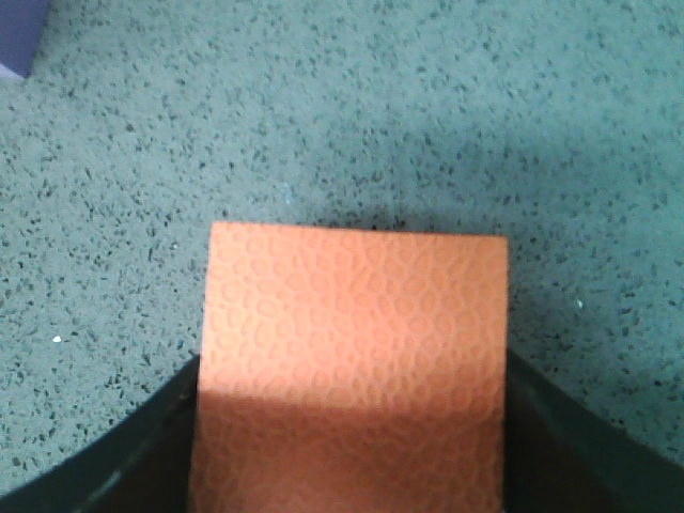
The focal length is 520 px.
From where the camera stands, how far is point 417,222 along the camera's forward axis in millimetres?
170

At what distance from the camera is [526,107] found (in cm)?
17.1

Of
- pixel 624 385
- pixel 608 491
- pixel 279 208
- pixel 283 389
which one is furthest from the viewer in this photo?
pixel 279 208

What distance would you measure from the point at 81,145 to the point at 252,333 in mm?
135

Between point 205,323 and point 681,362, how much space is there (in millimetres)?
136

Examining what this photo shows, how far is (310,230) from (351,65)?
106 mm

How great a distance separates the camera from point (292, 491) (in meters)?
0.09

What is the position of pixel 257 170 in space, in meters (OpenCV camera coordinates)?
(-0.028, -0.025, 0.182)

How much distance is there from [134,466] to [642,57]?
0.18 metres

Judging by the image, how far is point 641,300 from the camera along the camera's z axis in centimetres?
15.6

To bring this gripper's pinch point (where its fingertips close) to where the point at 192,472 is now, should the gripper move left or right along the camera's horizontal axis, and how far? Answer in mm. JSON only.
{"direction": "left", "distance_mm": 22}

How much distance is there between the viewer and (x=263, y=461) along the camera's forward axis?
0.289 ft

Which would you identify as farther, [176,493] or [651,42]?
[651,42]

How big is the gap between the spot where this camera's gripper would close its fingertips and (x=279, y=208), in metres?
0.08

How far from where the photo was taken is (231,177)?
0.18 m

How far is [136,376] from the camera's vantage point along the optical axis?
0.17 m

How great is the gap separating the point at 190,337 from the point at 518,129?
4.98 inches

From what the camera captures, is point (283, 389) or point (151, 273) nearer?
point (283, 389)

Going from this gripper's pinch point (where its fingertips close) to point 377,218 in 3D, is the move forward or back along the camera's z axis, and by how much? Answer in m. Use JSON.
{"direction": "forward", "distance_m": 0.055}

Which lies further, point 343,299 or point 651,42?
point 651,42

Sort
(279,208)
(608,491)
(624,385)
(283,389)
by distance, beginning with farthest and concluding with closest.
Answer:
(279,208) → (624,385) → (283,389) → (608,491)

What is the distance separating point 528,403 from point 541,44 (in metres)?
0.13

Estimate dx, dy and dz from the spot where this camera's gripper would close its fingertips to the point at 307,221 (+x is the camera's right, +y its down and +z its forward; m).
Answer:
(-0.014, -0.039, 0.060)

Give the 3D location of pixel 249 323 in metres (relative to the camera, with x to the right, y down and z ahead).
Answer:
(-0.016, 0.014, 0.093)

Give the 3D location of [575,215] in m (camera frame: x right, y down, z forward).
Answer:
(0.073, -0.009, 0.163)

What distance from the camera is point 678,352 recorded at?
0.500ft

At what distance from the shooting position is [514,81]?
0.569 feet
